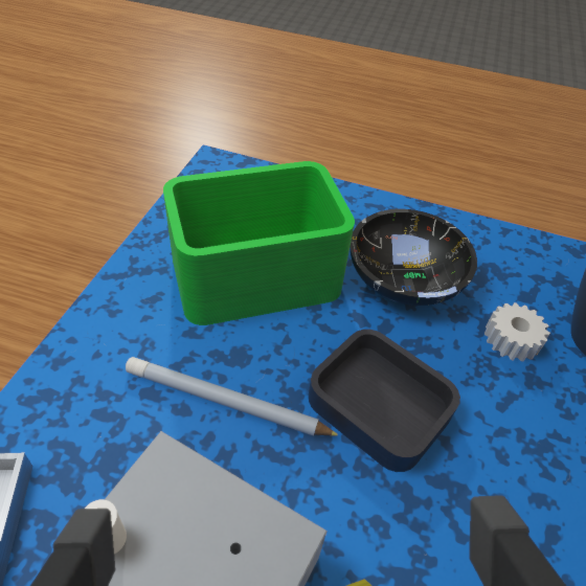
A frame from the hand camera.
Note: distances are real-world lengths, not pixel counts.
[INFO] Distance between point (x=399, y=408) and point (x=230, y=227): 170 mm
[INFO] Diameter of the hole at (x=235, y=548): 5 mm
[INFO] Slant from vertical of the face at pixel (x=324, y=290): 0 degrees
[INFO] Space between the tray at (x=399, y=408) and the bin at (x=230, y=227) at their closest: 40 mm
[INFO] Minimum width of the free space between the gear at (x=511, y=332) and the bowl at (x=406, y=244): 23 mm
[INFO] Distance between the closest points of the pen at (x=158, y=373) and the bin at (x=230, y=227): 40 mm
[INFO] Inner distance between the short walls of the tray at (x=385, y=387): 65 mm
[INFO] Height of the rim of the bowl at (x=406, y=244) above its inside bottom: 27 mm
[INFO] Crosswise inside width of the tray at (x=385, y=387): 52 mm
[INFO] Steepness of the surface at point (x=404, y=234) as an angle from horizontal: 47 degrees
